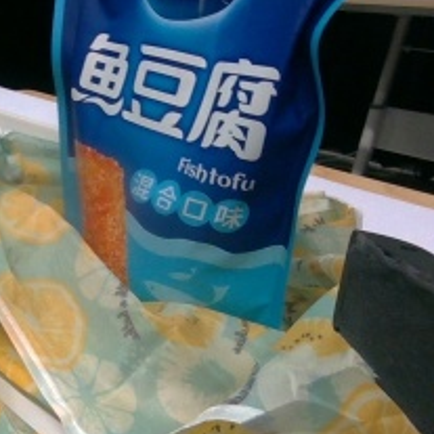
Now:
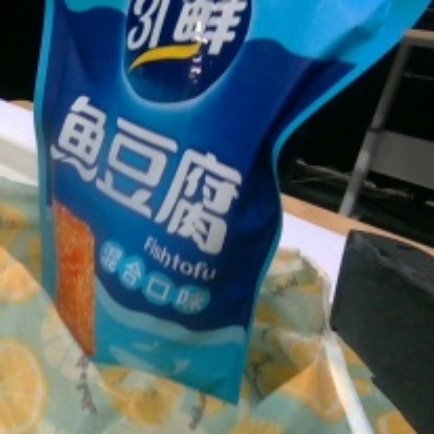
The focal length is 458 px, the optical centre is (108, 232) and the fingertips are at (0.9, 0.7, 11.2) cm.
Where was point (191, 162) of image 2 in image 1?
[223, 73]
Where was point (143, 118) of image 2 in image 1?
[168, 39]
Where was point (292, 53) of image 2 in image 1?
out of view
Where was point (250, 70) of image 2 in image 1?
out of view
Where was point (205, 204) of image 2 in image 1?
[242, 109]
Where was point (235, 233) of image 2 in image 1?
[275, 136]
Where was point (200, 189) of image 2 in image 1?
[234, 96]
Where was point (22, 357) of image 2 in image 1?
[57, 294]
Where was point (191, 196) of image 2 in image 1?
[226, 105]
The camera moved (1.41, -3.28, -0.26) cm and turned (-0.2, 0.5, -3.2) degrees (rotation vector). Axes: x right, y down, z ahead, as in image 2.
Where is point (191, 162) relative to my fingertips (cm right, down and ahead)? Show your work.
Match in image 1: (223, 73)
Lens distortion: small
With the camera's turn undone = (223, 73) rotated by (0.2, -0.5, 3.2) degrees = (228, 78)
Disparity in y = 78 − 162 = -84 px
Pixels from centre = 78 − 232 = -154 px
Depth = (focal length × move down − pixels from centre × move ahead) ÷ disparity = (458 × (-3.28) − (-154) × (-0.26)) ÷ (-84) = (-1502.24 − 40.04) ÷ (-84) = -1542.28 ÷ (-84) = 18.4 cm
Right of the camera = (x − centre x) × depth ÷ focal length = (191 − 108) × 18.4 ÷ 458 = 3.3 cm
Down from the camera = (y − centre y) × depth ÷ focal length = (162 − 232) × 18.4 ÷ 458 = -2.8 cm
Offset = (right, down, depth) − fingertips = (3.3, -2.8, 18.4) − (0.9, 0.7, 11.2) = (2.4, -3.5, 7.2) cm
Between the fingers? no
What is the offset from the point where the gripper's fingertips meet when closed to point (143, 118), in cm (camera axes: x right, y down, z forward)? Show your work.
Match in image 1: (168, 39)
Lens distortion: small
With the camera's turn undone = (168, 39) rotated by (0.2, -0.5, 3.2) degrees = (175, 41)
Disparity in y = 41 − 118 = -77 px
Pixels from centre = 41 − 232 = -191 px
Depth = (focal length × move down − pixels from centre × move ahead) ÷ disparity = (458 × (-3.28) − (-191) × (-0.26)) ÷ (-77) = (-1502.24 − 49.66) ÷ (-77) = -1551.9 ÷ (-77) = 20.2 cm
Right of the camera = (x − centre x) × depth ÷ focal length = (143 − 108) × 20.2 ÷ 458 = 1.5 cm
Down from the camera = (y − centre y) × depth ÷ focal length = (118 − 232) × 20.2 ÷ 458 = -5.0 cm
Offset = (right, down, depth) − fingertips = (1.5, -5.0, 20.2) − (0.9, 0.7, 11.2) = (0.6, -5.7, 9.0) cm
Between the fingers? no
